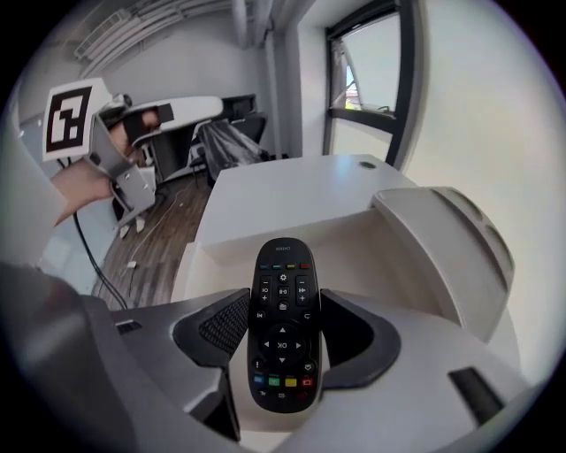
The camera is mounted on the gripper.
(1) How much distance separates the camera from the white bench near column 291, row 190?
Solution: 30.0 centimetres.
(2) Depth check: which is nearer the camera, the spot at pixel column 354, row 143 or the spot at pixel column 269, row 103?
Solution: The spot at pixel column 354, row 143.
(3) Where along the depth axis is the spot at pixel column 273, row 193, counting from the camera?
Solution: 29.8 centimetres.
